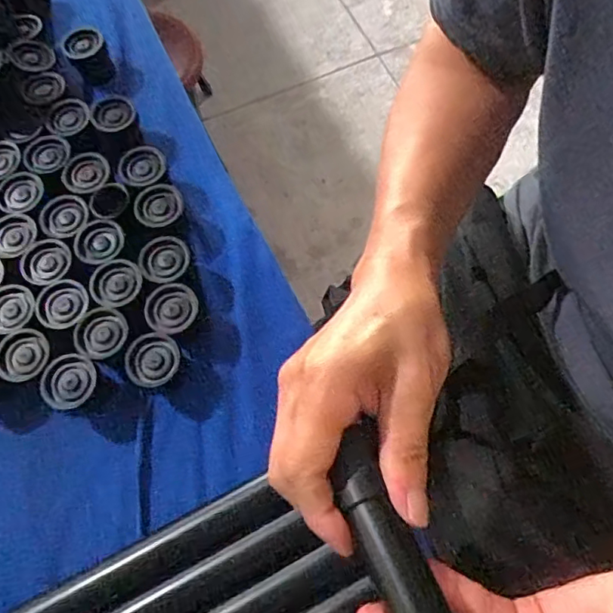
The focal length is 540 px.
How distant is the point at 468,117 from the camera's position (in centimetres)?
35.2

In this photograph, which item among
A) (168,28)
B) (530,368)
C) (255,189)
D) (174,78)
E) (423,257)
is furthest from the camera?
(255,189)

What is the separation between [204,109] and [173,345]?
3.182 ft

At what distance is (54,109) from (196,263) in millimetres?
170

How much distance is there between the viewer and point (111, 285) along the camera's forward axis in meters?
0.365

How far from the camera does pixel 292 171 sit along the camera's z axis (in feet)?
3.969

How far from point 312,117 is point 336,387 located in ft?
3.713

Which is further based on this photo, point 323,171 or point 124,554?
point 323,171

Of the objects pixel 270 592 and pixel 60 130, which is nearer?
pixel 270 592

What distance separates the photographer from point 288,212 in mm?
1175

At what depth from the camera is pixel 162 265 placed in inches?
14.52

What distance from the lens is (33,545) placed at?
0.347m

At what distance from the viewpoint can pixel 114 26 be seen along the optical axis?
18.69 inches

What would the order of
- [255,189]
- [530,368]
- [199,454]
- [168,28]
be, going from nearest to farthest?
1. [199,454]
2. [530,368]
3. [168,28]
4. [255,189]

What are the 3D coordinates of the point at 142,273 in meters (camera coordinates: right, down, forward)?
(-0.111, -0.023, 0.365)

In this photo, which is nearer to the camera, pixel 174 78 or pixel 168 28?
pixel 174 78

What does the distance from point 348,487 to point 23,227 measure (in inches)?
11.55

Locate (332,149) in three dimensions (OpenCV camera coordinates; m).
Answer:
(0.061, -0.362, 1.240)

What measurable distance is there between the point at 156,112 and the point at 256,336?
21.5cm

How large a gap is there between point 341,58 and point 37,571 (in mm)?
1253

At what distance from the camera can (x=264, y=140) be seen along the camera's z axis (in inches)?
47.85

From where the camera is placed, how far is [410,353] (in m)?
0.253

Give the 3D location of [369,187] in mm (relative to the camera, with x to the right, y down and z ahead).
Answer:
(143, -268, 1215)
